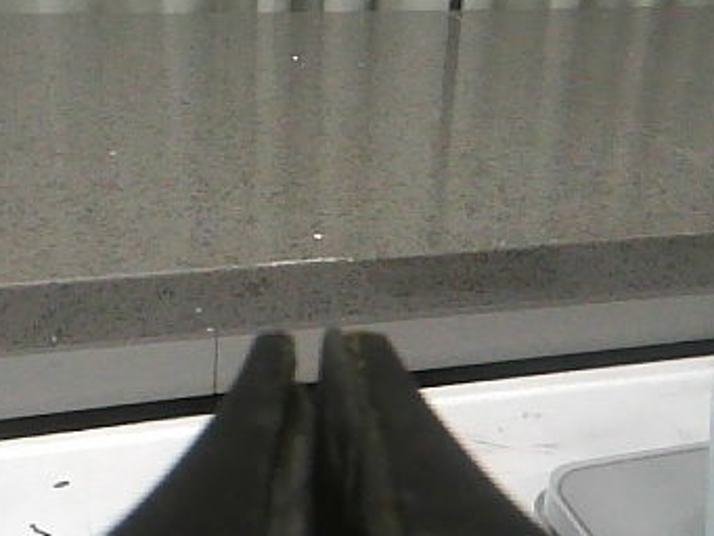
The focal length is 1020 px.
Of the spot at pixel x=708, y=340 and the spot at pixel x=289, y=256, the lower depth value goes to the spot at pixel x=289, y=256.
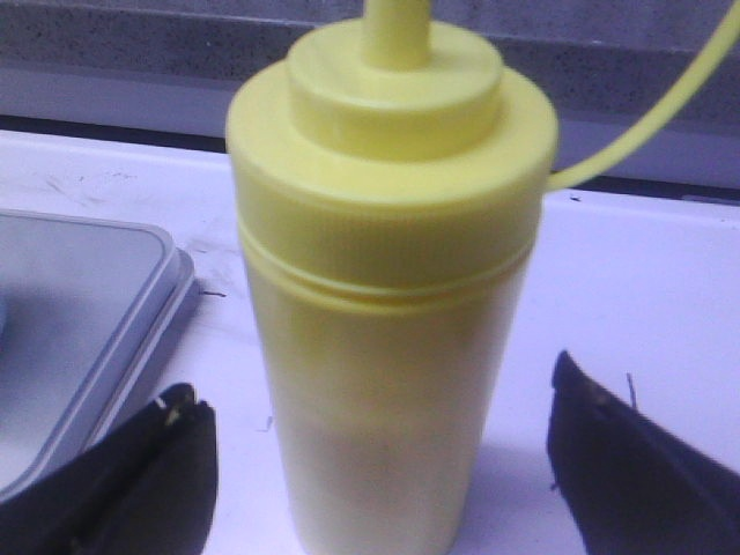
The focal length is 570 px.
Of the spot at pixel x=384, y=420 and the spot at pixel x=95, y=502, the lower depth value goes to the spot at pixel x=95, y=502.
